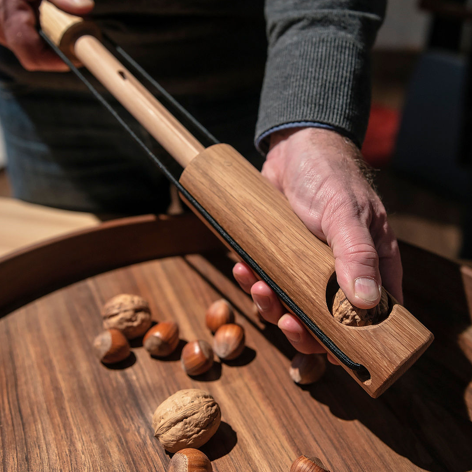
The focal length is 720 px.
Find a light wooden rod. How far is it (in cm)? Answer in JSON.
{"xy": [118, 82], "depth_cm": 48.8}
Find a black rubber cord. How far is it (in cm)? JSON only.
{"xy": [195, 202], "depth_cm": 45.9}
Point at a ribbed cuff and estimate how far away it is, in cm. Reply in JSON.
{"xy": [315, 87], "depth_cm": 48.9}
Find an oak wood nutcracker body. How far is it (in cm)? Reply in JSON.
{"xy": [255, 219], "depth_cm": 43.2}
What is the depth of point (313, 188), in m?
0.452
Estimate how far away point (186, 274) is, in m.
0.558
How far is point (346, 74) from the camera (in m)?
0.491
